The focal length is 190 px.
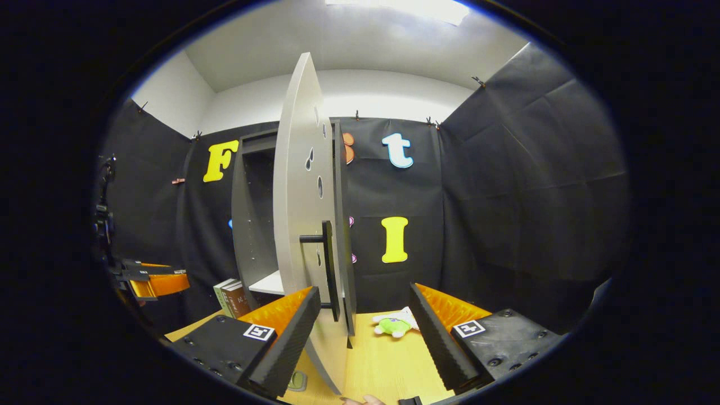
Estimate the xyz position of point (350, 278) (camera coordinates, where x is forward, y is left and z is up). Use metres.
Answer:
(0.558, 0.035, -0.269)

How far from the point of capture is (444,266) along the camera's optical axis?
980 mm

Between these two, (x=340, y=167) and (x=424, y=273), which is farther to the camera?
(x=424, y=273)

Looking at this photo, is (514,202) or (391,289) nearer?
(514,202)

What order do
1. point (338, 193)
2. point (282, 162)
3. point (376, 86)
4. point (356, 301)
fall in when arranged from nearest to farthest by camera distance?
1. point (282, 162)
2. point (338, 193)
3. point (356, 301)
4. point (376, 86)

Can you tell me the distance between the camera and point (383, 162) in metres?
1.015

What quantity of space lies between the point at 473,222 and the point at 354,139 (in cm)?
85.9

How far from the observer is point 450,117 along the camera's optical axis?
902mm

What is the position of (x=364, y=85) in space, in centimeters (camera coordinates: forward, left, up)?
(122.6, -3.5, 118.7)

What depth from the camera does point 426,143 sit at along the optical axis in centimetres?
107.0

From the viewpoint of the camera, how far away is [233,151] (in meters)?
0.827

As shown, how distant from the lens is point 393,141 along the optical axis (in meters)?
1.046

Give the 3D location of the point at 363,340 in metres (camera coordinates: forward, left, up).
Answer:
(0.574, -0.010, -0.652)

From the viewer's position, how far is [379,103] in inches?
46.56

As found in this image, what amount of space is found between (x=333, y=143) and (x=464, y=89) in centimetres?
203.7

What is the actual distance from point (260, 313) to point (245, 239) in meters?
0.577

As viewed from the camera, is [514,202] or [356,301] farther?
[356,301]

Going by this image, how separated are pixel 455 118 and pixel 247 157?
3.641 feet

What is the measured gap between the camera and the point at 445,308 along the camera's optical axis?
9.2 cm

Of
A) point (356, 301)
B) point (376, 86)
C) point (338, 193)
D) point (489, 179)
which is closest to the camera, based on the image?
point (338, 193)

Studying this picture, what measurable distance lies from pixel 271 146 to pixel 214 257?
2.548 ft

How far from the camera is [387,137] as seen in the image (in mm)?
1047

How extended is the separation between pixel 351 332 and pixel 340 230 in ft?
1.322
